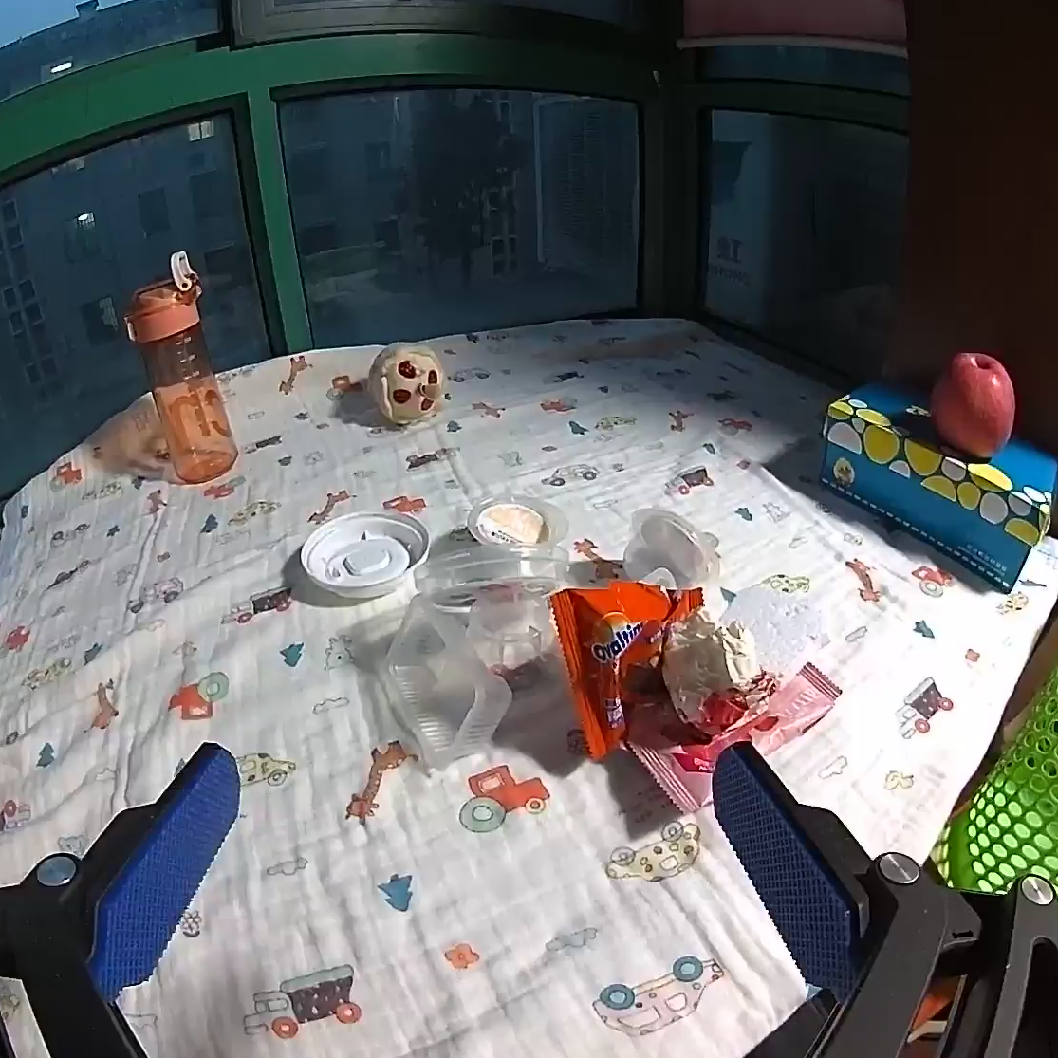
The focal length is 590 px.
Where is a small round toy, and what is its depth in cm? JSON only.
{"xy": [405, 381], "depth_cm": 57.8}
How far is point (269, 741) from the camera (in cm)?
31.5
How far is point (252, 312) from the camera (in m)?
0.62
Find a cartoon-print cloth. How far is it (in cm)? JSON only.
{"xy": [506, 968], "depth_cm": 21.0}
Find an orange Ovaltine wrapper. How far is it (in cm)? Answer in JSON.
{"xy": [611, 629], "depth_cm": 25.6}
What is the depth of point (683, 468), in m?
0.51
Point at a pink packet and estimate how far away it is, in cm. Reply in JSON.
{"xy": [679, 767], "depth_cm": 25.6}
